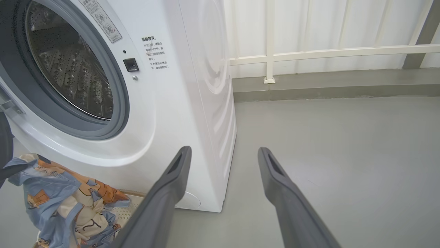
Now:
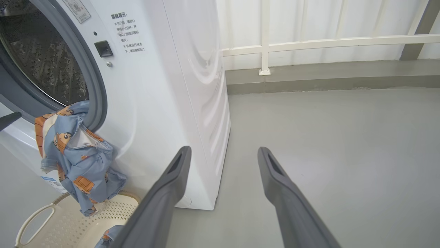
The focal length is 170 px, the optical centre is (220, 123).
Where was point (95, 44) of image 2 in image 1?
[124, 60]
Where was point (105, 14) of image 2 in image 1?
[135, 37]
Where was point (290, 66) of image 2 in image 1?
[294, 75]
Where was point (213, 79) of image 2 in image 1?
[222, 89]
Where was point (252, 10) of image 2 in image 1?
[257, 22]
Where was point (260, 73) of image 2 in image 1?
[264, 81]
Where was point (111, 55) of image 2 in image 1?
[137, 70]
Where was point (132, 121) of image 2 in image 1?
[151, 127]
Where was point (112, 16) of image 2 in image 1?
[143, 39]
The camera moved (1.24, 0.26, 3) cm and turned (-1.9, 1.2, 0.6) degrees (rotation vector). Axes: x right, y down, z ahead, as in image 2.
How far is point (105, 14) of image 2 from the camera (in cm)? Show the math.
In image 1: (135, 37)
Lens distortion: too large to triangulate
Estimated depth ≈ 17.8 cm
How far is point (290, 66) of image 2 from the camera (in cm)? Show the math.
In image 1: (294, 75)
Lens distortion: small
With the camera's turn undone = (294, 75) rotated by (1.9, -1.2, -0.6) degrees = (290, 69)
Parallax in y = 69 - 66 = 3 px, too small to triangulate
Estimated depth ≈ 96.5 cm
